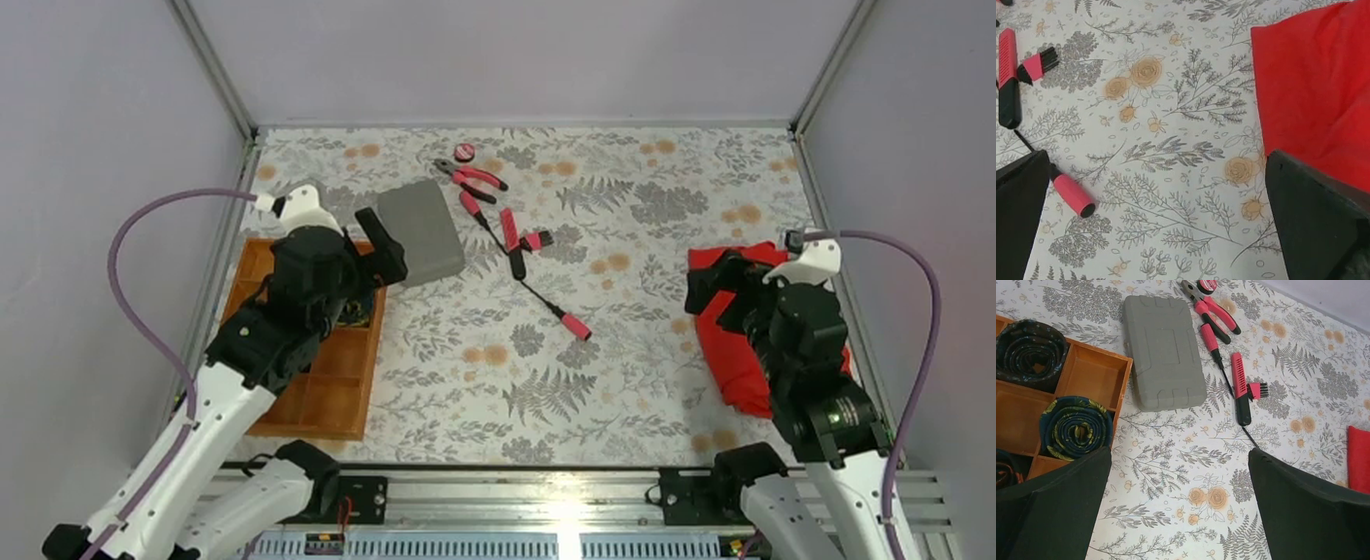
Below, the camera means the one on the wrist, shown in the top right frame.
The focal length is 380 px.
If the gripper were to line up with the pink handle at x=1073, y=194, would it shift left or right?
Confirmed: left.
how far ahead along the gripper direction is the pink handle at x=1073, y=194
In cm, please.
10.7 cm more.
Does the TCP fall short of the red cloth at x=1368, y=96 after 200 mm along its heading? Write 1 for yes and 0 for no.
0
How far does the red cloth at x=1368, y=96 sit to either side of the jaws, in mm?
My estimate is 185 mm right.
